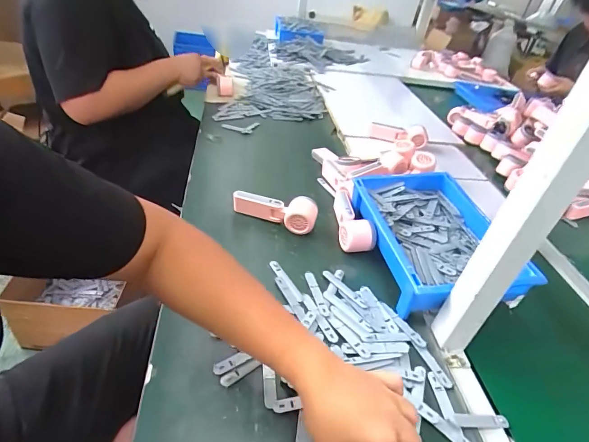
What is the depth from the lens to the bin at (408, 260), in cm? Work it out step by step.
Opposite edges: (354, 180), (546, 281)
Real span across the view: about 39.7 cm
Span in the image = sqrt((546 - 354)^2 + (281 - 180)^2) = 217 px
Focal length: about 360 px
Distance = focal length * real span / span in the image = 360 * 39.7 / 217 = 65.9 cm
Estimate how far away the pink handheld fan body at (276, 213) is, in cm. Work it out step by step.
Opposite edges: (233, 209), (317, 216)
Real span across the view: about 16.8 cm
Span in the image = sqrt((317 - 233)^2 + (216 - 209)^2) = 84 px
Distance = focal length * real span / span in the image = 360 * 16.8 / 84 = 72.0 cm
